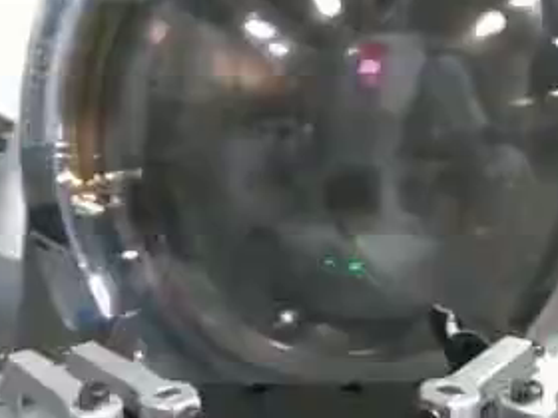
Depth of pixel 76,208 minus depth of the door seen at 353,90?
Answer:
0.073 meters
What's the distance to pixel 425,192 from the camera position?
Answer:
0.458 meters
What's the distance to pixel 465,124 from the camera position?
Answer:
0.434 meters
